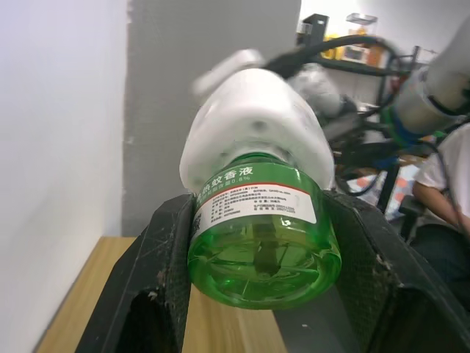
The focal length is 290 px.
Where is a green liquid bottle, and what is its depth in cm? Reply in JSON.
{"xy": [265, 253], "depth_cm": 7.0}
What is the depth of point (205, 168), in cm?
10.5
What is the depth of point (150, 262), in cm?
6.1
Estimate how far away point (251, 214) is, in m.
0.07
